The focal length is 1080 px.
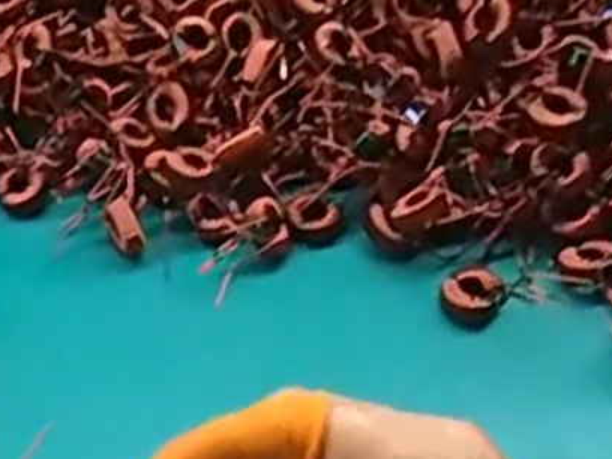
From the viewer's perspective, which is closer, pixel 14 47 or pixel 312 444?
pixel 312 444

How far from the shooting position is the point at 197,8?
57.6 cm

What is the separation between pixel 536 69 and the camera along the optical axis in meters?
0.531

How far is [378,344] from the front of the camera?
493 millimetres

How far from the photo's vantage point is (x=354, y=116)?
1.751ft

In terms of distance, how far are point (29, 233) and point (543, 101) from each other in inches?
9.75

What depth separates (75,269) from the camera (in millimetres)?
513

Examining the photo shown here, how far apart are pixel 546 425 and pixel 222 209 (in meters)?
0.178

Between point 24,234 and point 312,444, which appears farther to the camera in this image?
point 24,234

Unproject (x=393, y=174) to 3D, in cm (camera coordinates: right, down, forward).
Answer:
(4.0, -2.5, 52.9)

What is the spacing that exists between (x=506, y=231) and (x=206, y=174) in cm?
14.4

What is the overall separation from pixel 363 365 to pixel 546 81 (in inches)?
6.22

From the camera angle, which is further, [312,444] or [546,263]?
[546,263]

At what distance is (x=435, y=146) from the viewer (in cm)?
53.0

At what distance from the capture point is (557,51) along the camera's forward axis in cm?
52.4

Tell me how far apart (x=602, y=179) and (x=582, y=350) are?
0.085m

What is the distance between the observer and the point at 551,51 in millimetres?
526

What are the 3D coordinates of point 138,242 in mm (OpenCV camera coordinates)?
(-80, 6, 510)

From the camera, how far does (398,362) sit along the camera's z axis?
487 mm

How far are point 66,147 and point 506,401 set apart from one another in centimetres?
24.9

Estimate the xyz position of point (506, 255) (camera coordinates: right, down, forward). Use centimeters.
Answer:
(9.2, 1.3, 52.8)
